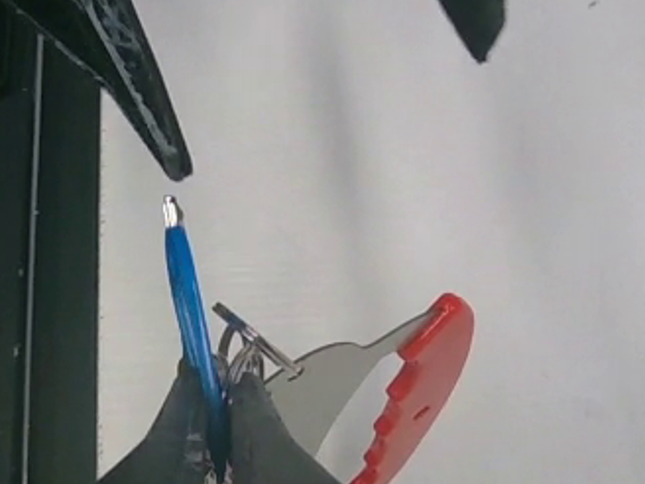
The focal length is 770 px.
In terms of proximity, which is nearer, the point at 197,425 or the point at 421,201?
the point at 197,425

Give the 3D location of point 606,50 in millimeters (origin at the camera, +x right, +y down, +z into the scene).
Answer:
(150, -102, 441)

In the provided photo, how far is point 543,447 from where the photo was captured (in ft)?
1.162

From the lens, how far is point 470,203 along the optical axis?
15.69 inches

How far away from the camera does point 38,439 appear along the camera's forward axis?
335mm

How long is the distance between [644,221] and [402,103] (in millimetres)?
134

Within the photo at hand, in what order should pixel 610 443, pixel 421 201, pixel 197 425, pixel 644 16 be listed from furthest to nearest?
pixel 644 16 → pixel 421 201 → pixel 610 443 → pixel 197 425

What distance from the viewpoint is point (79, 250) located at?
0.371 metres

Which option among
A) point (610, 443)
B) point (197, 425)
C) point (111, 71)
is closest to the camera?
point (197, 425)

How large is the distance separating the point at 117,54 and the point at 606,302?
0.979 feet

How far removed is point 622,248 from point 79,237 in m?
0.268

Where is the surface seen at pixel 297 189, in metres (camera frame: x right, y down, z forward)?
(-0.013, -0.026, 0.393)

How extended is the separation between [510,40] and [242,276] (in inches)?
7.80

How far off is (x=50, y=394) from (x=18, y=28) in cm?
20.3

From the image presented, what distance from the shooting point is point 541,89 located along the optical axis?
0.428 meters

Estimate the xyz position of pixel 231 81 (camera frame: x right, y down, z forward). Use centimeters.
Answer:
(-5.0, -8.5, 41.4)

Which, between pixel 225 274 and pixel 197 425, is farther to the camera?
pixel 225 274

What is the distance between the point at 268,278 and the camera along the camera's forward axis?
0.373 metres

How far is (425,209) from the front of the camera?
15.54 inches

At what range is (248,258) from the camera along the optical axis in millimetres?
376

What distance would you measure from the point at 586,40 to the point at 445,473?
0.815 feet

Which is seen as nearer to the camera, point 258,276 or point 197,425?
point 197,425

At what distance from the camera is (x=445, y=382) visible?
0.224 m
